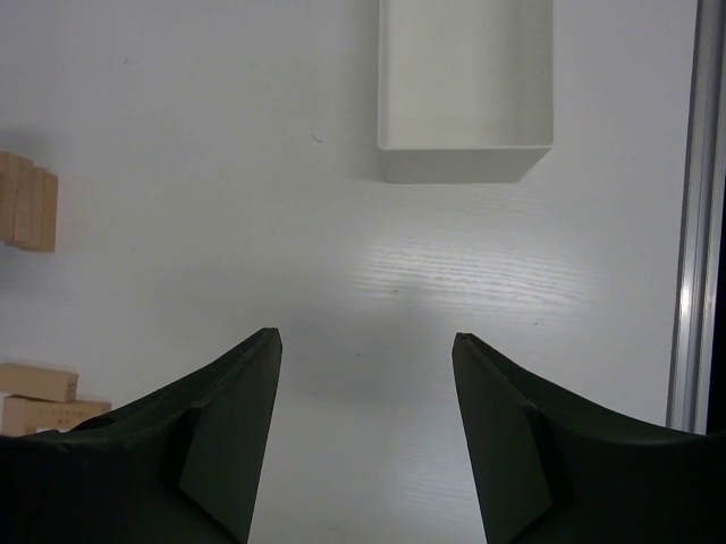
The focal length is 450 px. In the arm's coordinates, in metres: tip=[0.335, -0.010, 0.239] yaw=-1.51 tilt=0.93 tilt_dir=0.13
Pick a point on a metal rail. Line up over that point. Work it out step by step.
Metal rail: pixel (692, 204)
Spot straight below the gripper: (394, 320)
Error right in the picture ≈ 0.259 m
Error up in the picture ≈ 0.097 m
Picture right, in the arm's axes = (cos(yaw), sin(yaw)) = (cos(-1.51), sin(-1.51)) = (0.061, -0.998)
Picture up, in the arm's axes = (-sin(yaw), cos(yaw)) = (0.998, 0.061)
Move = error right × picture right + error up × picture up = 0.259 × (0.061, -0.998) + 0.097 × (0.998, 0.061) = (0.113, -0.253) m
Goal = tip + move = (0.335, -0.010) + (0.113, -0.253) = (0.448, -0.263) m
Distance to move = √(0.113² + (-0.253)²) = 0.277 m
Already lined up (within 0.02 m)? 0.277 ≥ 0.02, so no
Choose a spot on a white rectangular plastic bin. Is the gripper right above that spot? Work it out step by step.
White rectangular plastic bin: pixel (465, 79)
Spot straight below the gripper: (394, 320)
Error right in the picture ≈ 0.067 m
Error up in the picture ≈ 0.213 m
Picture right, in the arm's axes = (cos(yaw), sin(yaw)) = (cos(-1.51), sin(-1.51)) = (0.061, -0.998)
Picture up, in the arm's axes = (-sin(yaw), cos(yaw)) = (0.998, 0.061)
Move = error right × picture right + error up × picture up = 0.067 × (0.061, -0.998) + 0.213 × (0.998, 0.061) = (0.217, -0.054) m
Goal = tip + move = (0.335, -0.010) + (0.217, -0.054) = (0.552, -0.064) m
Distance to move = √(0.217² + (-0.054)²) = 0.224 m
Lined up (within 0.02 m)? 0.224 ≥ 0.02, so no
